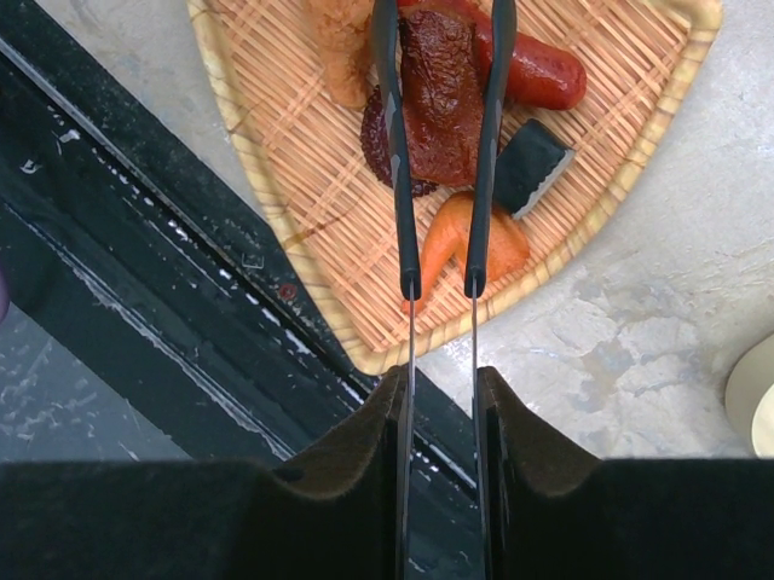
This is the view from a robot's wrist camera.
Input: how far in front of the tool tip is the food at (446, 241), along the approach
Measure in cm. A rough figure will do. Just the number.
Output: 12
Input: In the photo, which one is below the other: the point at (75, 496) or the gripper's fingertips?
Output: the point at (75, 496)
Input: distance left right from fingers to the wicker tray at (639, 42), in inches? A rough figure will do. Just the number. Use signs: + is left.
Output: -3
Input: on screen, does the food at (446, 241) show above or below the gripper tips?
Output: above
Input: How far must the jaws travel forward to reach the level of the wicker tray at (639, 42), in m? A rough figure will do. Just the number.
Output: 0.16
